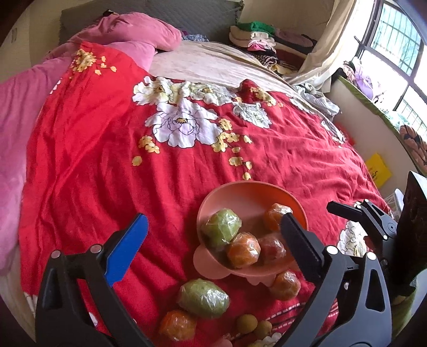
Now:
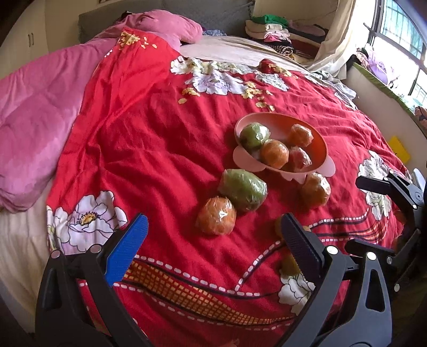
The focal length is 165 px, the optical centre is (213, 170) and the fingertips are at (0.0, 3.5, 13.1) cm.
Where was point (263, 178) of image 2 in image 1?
[227, 284]
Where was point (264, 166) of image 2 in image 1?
[230, 271]
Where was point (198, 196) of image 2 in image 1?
[158, 306]
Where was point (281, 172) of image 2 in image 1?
[248, 277]
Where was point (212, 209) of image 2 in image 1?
[172, 330]
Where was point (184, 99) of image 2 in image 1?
[139, 157]
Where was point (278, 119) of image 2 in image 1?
[254, 189]
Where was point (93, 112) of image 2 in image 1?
[39, 179]
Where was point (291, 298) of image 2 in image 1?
out of view
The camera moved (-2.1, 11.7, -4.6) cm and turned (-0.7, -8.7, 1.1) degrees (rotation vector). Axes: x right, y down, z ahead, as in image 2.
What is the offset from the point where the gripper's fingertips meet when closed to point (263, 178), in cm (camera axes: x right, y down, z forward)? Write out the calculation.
In image 1: (227, 284)
Lens distortion: too large to triangulate
Depth ≈ 20.5 cm
Right of the camera ≈ 6.5 cm
Down from the camera ≈ 1.0 cm
From the fingertips = (right, down, depth) - fingertips = (6.5, 1.0, 20.5) - (0.0, 3.5, 13.1) = (6.5, -2.5, 7.4) cm
Between the fingers? no
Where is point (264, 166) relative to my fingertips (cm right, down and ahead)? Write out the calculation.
In image 1: (230, 271)
Lens distortion: too large to triangulate
Depth ≈ 20.2 cm
Right of the camera ≈ 6.5 cm
Down from the camera ≈ -0.6 cm
From the fingertips = (right, down, depth) - fingertips = (6.5, -0.6, 20.2) - (0.0, 3.5, 13.1) = (6.5, -4.1, 7.1) cm
Between the fingers? no
